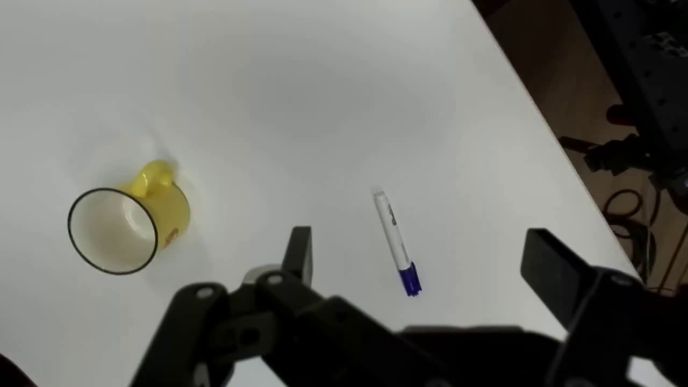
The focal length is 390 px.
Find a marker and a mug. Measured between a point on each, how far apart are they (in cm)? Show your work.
Marker: at (405, 265), depth ≈ 46.8 cm
Mug: at (127, 219), depth ≈ 47.7 cm
Gap in the image plane ≈ 33.8 cm
Depth gap = 47.7 − 46.8 = 0.9 cm
Straight-line distance = √(gap in the image plane² + depth gap²) = √(33.8² + 0.9²) = 33.8 cm
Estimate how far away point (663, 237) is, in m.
1.249
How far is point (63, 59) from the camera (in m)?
0.455
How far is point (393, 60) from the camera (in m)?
0.421
